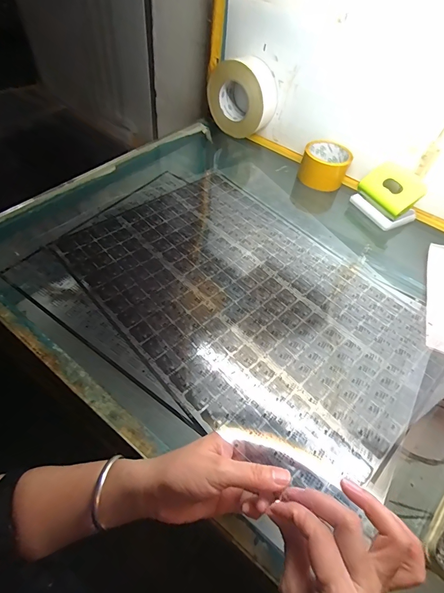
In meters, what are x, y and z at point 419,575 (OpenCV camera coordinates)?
(0.138, 0.195, 0.224)

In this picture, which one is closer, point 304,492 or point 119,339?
point 304,492

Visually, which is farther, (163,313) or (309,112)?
(309,112)

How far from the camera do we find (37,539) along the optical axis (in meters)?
0.277

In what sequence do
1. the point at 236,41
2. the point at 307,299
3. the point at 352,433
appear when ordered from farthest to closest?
1. the point at 236,41
2. the point at 307,299
3. the point at 352,433

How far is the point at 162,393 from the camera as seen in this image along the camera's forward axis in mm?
354

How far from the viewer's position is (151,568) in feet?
1.702

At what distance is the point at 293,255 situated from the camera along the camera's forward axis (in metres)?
0.513

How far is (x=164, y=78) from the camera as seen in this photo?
0.891 meters

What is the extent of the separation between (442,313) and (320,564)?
395mm

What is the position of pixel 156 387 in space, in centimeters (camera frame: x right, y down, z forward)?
(-7.3, 10.2, 35.7)

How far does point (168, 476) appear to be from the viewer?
260 mm

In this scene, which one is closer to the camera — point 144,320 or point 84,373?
point 84,373

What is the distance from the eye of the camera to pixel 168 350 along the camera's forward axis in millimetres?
387

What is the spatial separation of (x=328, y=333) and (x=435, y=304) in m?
0.190

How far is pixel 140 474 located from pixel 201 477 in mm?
55

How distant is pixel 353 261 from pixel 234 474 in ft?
1.272

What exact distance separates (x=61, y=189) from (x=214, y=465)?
20.47 inches

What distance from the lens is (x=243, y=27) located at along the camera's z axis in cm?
64.1

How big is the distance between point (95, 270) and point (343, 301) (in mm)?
359

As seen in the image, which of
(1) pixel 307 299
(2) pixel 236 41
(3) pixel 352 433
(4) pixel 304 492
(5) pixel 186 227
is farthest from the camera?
(2) pixel 236 41

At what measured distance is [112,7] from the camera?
89.8 cm

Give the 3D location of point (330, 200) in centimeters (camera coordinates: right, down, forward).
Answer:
(23.6, -20.8, 69.6)
